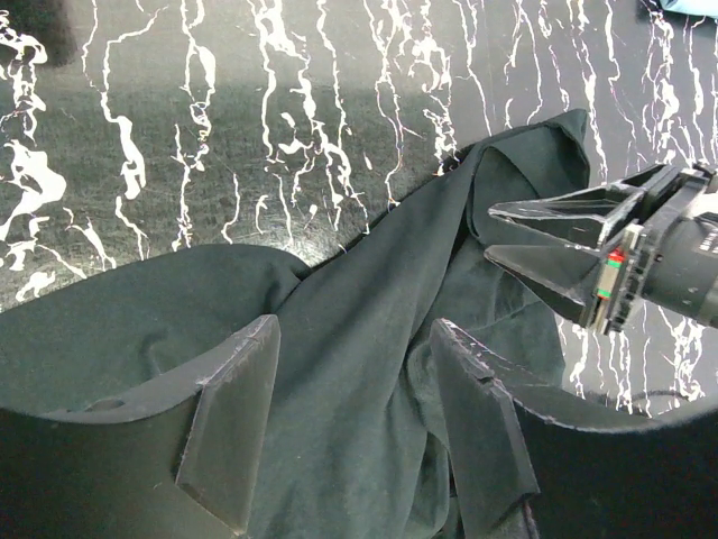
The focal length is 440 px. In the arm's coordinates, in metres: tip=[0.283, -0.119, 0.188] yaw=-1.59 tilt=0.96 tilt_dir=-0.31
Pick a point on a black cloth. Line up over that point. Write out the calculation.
Black cloth: at (355, 465)
Spot straight below the gripper: (260, 308)
Gap right in the picture: about 0.064 m
Gap up in the picture: about -0.110 m
Picture right, in the arm's axes = (cos(yaw), sin(yaw)) = (cos(-1.59), sin(-1.59)) = (-0.019, -1.000)
Picture up, in the arm's axes = (-sin(yaw), cos(yaw)) = (1.000, -0.019)
Move = gap right * picture right + gap up * picture up = 0.064 * (-0.019, -1.000) + (-0.110) * (1.000, -0.019) = (-0.111, -0.062) m
New position = tip + move = (0.283, -0.119) + (-0.111, -0.062) = (0.172, -0.181) m
Distance to move = sqrt((-0.111)^2 + (-0.062)^2) = 0.127 m
Already lined up (within 0.02 m)? 0.127 >= 0.02, so no
